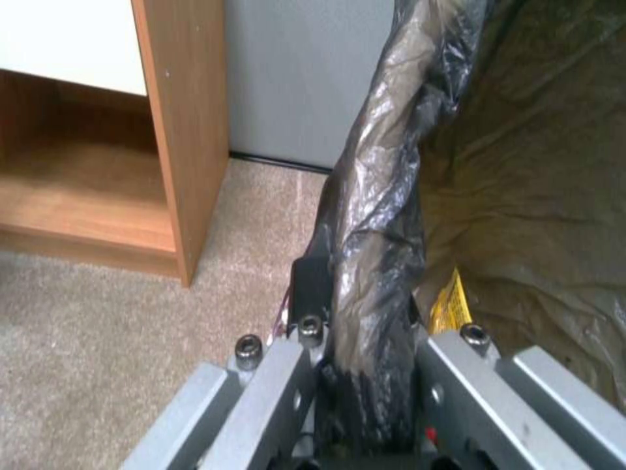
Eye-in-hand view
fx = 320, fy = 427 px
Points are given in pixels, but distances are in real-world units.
the point at (228, 222) distance from the point at (98, 31): 40.0 cm
the point at (98, 31) or the point at (205, 55) nearer camera: the point at (98, 31)
spatial distance the point at (205, 55) to the point at (99, 292): 35.5 cm
the point at (228, 222)-the point at (189, 186) closer to camera: the point at (189, 186)
deeper of the point at (360, 91) and the point at (104, 193): the point at (360, 91)
sensor-to-point at (99, 292) distance: 55.8 cm
the point at (189, 186) / the point at (104, 193) distance: 19.4 cm
